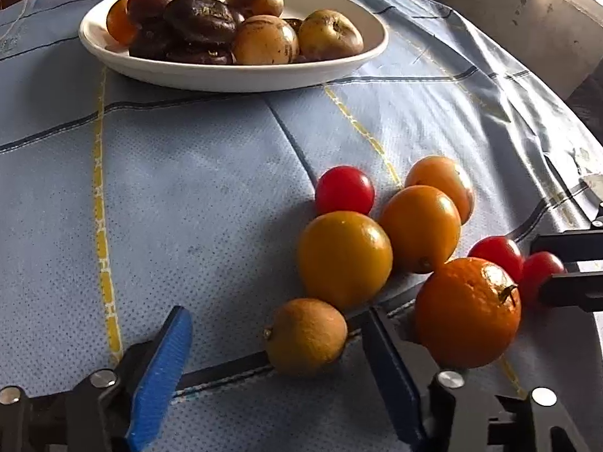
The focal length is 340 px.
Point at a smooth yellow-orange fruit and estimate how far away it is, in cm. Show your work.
Location: (343, 254)
Opposite edges: (299, 239), (387, 278)
Apparent span = sqrt((387 - 299)^2 + (278 - 239)^2) = 96 px
Physical span: about 3.5 cm
Depth = focal length * physical span / apparent span = 340 * 3.5 / 96 = 12.4 cm
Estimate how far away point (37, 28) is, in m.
0.277
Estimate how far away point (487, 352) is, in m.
0.101
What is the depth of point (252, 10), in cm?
20.7
